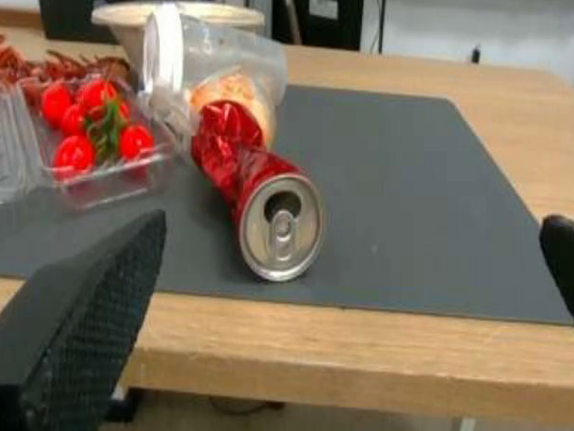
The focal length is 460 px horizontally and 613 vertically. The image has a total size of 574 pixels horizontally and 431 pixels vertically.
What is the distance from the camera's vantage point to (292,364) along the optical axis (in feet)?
0.778

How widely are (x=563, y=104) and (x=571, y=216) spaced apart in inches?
13.45

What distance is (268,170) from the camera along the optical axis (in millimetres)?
264

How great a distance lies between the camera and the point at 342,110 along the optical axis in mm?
554

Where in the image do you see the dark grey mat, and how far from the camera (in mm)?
[415,175], 430 mm

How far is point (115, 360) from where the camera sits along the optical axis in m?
0.097

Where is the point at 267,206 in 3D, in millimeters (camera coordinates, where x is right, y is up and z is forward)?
(-11, 4, 270)

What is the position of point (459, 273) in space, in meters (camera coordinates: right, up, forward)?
(0.118, -0.030, 0.308)

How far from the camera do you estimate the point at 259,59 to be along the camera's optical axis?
50.3 cm

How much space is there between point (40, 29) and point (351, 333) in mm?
771

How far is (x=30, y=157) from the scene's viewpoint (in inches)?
13.03

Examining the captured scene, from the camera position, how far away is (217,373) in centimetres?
24.2

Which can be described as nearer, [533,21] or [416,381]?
[416,381]

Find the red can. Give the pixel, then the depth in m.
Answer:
(260, 189), 0.260 m

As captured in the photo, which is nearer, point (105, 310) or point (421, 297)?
point (105, 310)

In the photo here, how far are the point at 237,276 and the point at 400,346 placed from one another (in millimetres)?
103

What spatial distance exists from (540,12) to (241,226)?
3.045m

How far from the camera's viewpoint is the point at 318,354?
0.792 ft

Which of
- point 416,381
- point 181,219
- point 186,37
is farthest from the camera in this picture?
point 186,37
